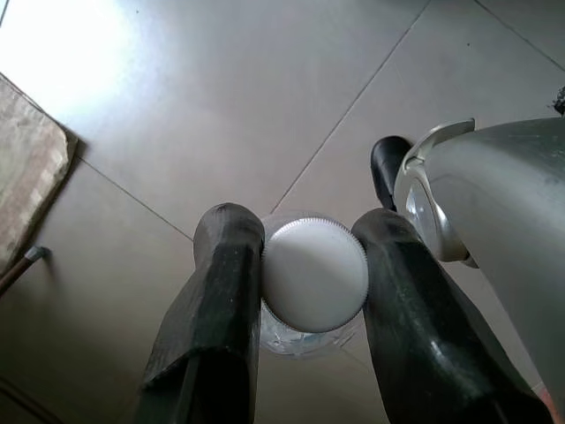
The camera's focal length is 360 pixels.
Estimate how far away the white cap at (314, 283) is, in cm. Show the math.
True span: about 2.6 cm
Opposite edges: (314, 218), (314, 332)
Span in pixels = 332 - 218 = 114 px
Distance from the camera = focal length * true span / span in pixels = 360 * 2.6 / 114 = 8.2 cm
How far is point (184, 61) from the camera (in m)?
0.591
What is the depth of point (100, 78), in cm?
62.0
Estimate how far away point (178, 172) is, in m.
0.650
